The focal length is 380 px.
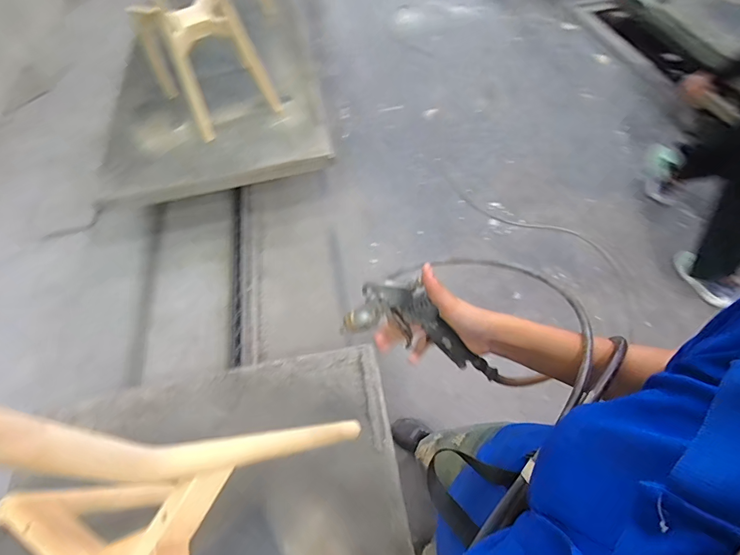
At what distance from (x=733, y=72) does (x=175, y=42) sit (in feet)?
7.562

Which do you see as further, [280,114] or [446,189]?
[446,189]

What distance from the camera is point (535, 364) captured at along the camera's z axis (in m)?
0.451

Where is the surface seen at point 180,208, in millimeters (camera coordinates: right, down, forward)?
(-890, -325, 1791)

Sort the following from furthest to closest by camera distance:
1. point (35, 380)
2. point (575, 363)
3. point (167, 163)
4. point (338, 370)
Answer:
1. point (167, 163)
2. point (35, 380)
3. point (338, 370)
4. point (575, 363)

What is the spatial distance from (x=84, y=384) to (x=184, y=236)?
0.736 meters

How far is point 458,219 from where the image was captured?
1.835m

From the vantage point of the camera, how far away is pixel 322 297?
1731 millimetres

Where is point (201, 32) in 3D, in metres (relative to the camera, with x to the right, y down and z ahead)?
(-0.641, -0.932, 1.449)

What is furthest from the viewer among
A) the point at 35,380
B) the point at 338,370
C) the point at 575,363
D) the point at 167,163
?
the point at 167,163

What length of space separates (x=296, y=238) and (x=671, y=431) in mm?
1665

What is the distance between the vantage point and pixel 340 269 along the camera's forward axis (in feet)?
5.807

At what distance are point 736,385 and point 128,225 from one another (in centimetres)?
206.4

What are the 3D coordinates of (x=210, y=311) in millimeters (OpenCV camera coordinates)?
(-693, 147, 1658)

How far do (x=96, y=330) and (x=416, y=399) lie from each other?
4.411 ft

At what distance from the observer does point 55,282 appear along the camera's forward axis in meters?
1.635

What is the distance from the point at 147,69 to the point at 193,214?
65.3 cm

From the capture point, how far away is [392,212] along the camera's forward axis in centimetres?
182.1

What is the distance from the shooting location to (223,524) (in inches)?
33.93

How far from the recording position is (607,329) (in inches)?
63.48

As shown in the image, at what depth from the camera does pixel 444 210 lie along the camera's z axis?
6.051ft

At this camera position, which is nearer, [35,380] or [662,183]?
[35,380]

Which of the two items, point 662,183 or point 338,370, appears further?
point 662,183
